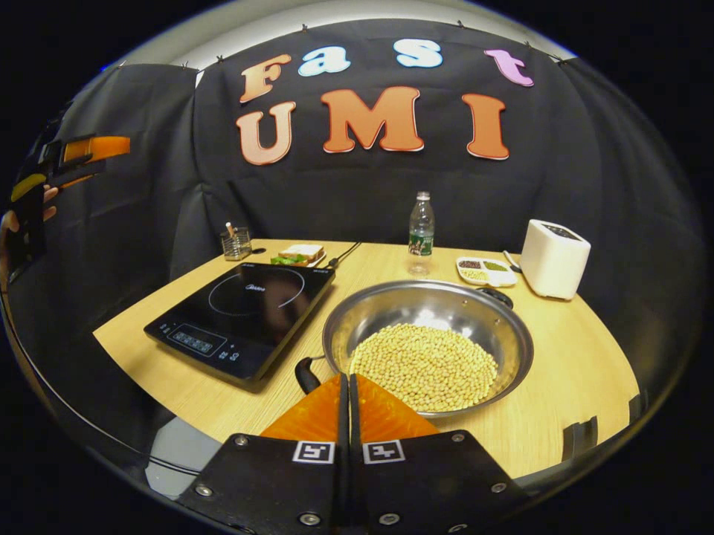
Next: depth of point column 172, row 259 minus depth of point column 437, row 186. Reply in plain English.
The depth of point column 172, row 259 minus the depth of point column 437, row 186 comes out to 14.1 centimetres.
For this image, determine the depth of point column 155, row 246. Reply in plain English.
From the viewpoint of this photo, point column 155, row 246 is 77.6 centimetres away.
Looking at this photo, what's the depth of point column 541, row 242? Reply in plain English.
Seen from the camera, point column 541, row 242 lies at a depth of 39.7 centimetres.
Compared with point column 408, row 125, is point column 540, row 254 farther from the camera?
no
